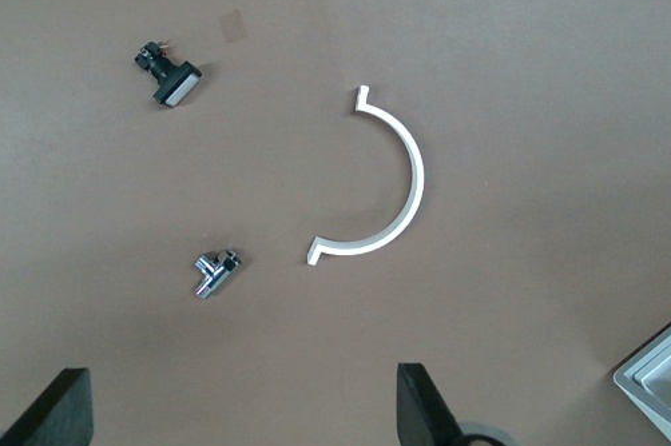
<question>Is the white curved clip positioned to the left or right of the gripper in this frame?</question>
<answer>Right</answer>
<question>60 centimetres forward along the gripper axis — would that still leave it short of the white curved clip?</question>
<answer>No</answer>
